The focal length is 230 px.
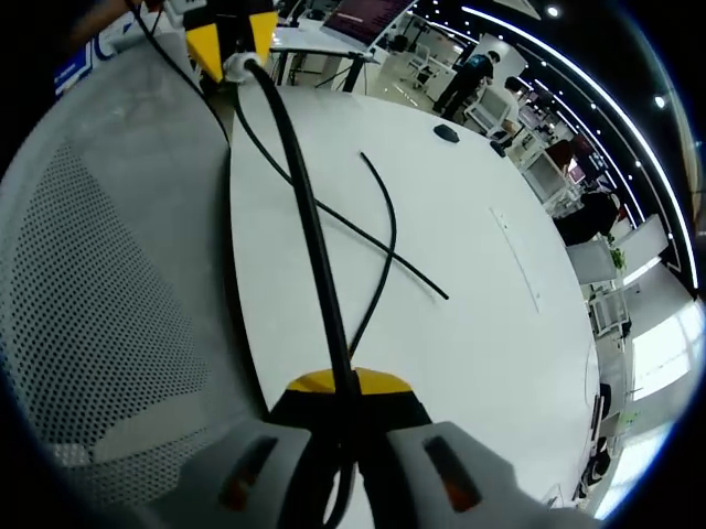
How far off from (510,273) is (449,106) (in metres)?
3.480

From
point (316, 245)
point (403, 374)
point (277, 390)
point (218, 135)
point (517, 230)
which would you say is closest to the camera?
point (316, 245)

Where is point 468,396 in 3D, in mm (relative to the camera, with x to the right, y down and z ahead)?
(165, 184, 264)

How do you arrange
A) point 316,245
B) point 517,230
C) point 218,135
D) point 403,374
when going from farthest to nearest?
point 517,230 > point 218,135 > point 403,374 > point 316,245

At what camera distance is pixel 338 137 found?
41.0 centimetres

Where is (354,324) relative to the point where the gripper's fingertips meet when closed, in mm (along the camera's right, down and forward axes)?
(-1, 3, 134)

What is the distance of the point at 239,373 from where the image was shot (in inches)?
7.58

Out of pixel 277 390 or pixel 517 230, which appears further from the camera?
pixel 517 230

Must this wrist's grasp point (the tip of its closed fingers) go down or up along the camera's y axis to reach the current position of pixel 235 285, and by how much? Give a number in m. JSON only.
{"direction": "up", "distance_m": 0.040}

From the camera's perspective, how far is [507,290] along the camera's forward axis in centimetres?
39.3

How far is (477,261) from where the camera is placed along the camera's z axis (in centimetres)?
38.9

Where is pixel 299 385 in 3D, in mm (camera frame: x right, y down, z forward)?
(-22, 49, 86)

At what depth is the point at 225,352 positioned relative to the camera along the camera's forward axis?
0.191m

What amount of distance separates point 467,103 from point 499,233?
11.124ft

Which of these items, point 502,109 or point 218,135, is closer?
point 218,135

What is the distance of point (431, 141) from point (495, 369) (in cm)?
57.9

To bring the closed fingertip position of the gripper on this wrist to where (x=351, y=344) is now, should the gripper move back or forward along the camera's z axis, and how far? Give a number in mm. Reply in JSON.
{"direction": "forward", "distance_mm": 122}

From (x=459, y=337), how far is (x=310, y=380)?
0.278m

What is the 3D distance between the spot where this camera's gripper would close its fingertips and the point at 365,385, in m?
0.036

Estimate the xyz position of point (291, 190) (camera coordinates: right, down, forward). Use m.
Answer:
(-0.086, -0.110, 0.312)

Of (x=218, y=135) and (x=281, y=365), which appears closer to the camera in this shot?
(x=281, y=365)

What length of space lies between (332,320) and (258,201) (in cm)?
26.0

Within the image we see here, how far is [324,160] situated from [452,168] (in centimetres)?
35.3

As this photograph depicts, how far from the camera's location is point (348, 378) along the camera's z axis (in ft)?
0.262

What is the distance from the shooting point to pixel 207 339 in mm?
175

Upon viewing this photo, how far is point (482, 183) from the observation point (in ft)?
1.835

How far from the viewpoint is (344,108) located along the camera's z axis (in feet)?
1.582
